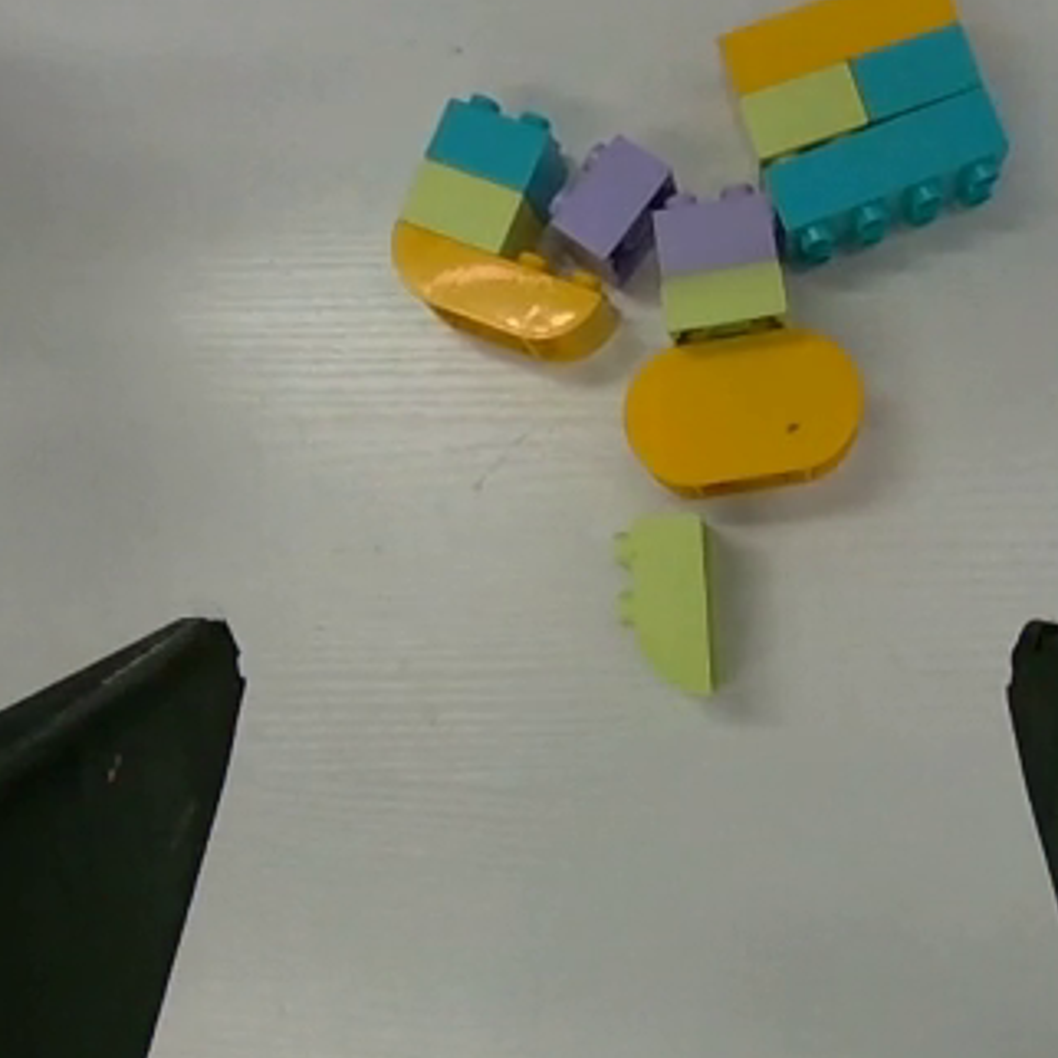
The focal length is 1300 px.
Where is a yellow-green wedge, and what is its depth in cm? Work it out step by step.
Position in the image: (678, 599)
Edges: (662, 513), (670, 684)
Apparent size = sqrt((670 - 662)^2 + (684 - 513)^2) = 171 px
Physical size ≈ 4.4 cm
Depth = focal length * physical size / apparent size = 1300 * 4.4 / 171 = 33.5 cm
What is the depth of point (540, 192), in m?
0.369
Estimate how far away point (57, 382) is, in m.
0.403
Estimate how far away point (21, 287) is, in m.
0.409
